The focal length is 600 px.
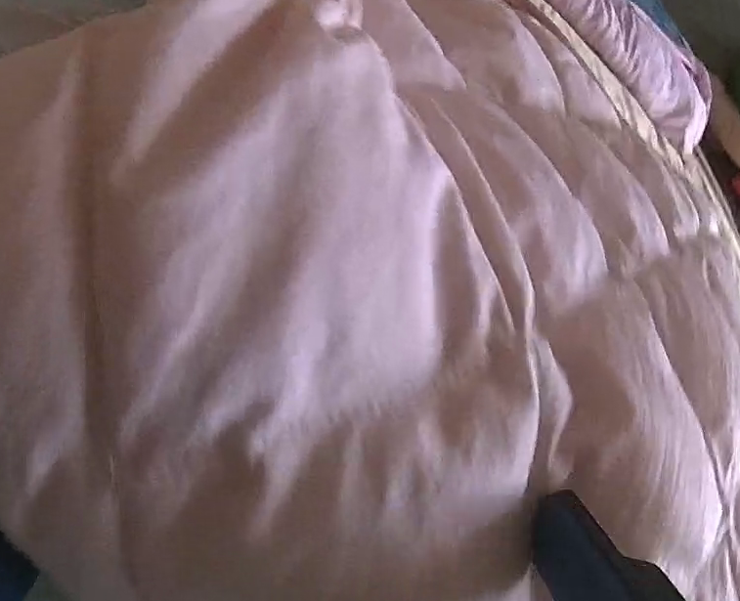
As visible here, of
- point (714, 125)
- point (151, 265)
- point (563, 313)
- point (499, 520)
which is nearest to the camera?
point (151, 265)

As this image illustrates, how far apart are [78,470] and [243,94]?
5.8 centimetres

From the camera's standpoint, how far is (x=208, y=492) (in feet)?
0.25

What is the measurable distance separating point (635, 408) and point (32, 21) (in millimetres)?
230

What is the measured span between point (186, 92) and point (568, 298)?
0.10 metres

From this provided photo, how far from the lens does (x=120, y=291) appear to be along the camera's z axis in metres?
0.07

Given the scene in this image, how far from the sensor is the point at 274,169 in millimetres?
84

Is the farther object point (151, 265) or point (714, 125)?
point (714, 125)

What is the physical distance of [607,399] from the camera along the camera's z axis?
125mm

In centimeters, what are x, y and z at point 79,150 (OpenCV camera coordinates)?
(-3.8, -2.1, 7.3)

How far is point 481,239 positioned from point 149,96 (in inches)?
2.72

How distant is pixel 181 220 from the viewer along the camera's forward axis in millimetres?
74

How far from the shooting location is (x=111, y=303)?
70 mm

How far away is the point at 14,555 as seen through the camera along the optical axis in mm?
81

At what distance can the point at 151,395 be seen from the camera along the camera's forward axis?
0.235 ft

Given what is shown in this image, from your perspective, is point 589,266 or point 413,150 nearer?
point 413,150

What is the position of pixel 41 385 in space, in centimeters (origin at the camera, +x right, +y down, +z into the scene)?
(-4.1, 1.0, 6.7)

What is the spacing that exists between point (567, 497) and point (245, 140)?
8.4 centimetres

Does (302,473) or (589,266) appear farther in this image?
(589,266)

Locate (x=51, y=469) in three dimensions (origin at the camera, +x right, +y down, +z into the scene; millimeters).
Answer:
(-41, 22, 68)

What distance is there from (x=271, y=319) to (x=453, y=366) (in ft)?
0.12

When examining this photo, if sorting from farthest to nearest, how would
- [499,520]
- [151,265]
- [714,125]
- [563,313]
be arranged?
[714,125] → [563,313] → [499,520] → [151,265]

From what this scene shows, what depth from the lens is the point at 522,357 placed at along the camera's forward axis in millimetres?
111
